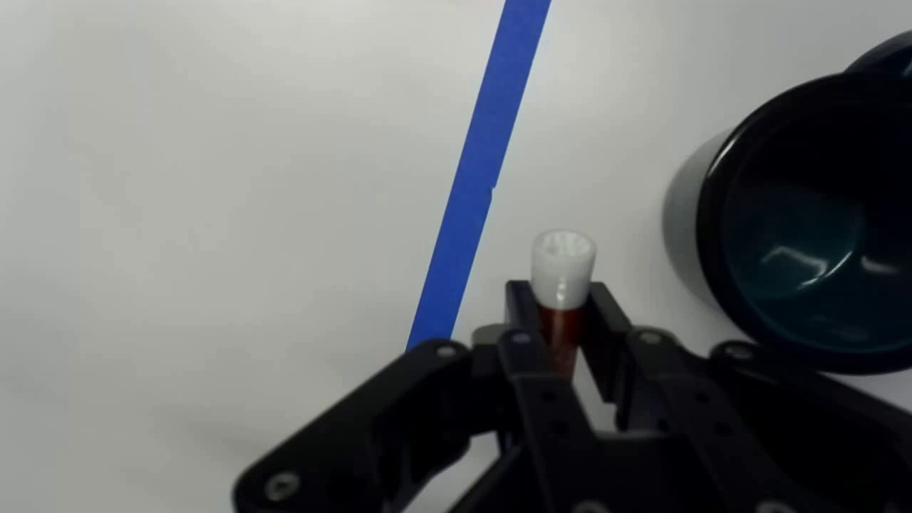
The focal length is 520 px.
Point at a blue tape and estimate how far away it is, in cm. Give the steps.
Location: (464, 218)
Opposite edges: (457, 168), (496, 180)
Span in the image = sqrt((496 - 457)^2 + (180 - 168)^2) = 41 px
True span ≈ 2.3 cm
Distance from the camera = focal length * true span / span in the image = 520 * 2.3 / 41 = 29.2 cm
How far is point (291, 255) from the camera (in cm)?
31.4
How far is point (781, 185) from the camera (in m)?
0.252
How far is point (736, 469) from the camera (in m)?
0.077
